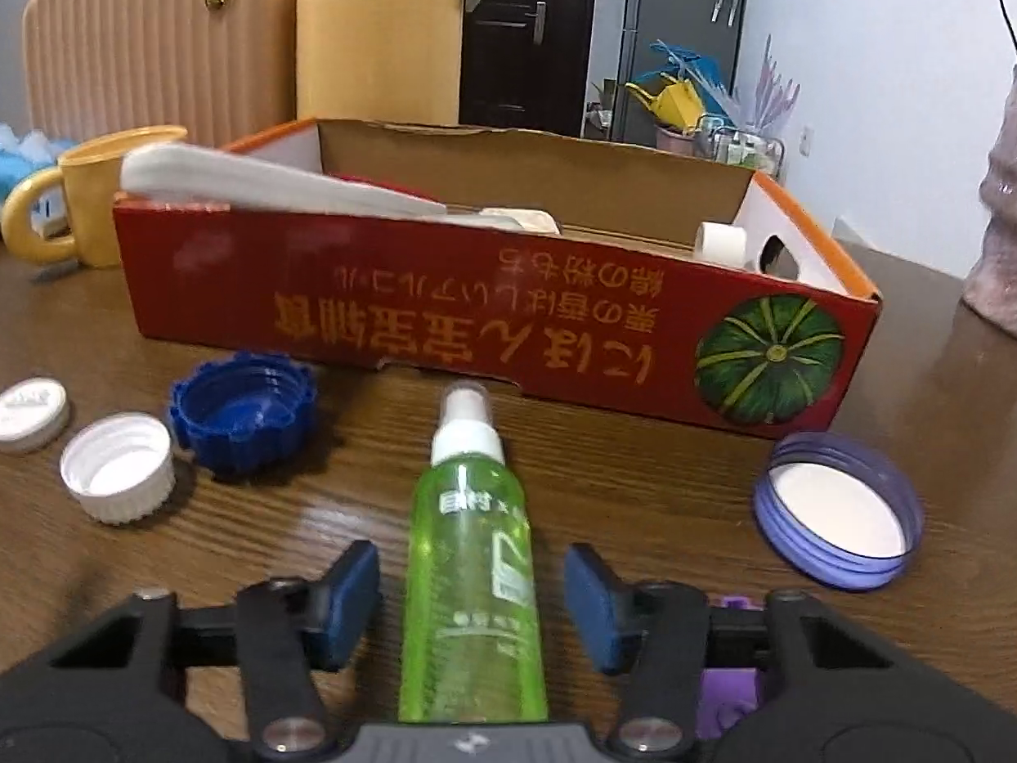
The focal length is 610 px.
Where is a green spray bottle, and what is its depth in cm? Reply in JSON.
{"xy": [470, 666], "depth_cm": 10.6}
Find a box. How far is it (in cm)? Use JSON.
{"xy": [606, 315], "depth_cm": 21.5}
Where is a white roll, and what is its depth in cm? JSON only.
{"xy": [719, 244], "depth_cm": 31.3}
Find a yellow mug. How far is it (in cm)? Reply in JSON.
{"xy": [88, 171], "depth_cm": 30.5}
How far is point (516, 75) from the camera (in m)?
4.070
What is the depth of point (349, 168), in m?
0.426
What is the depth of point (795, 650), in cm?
6.9
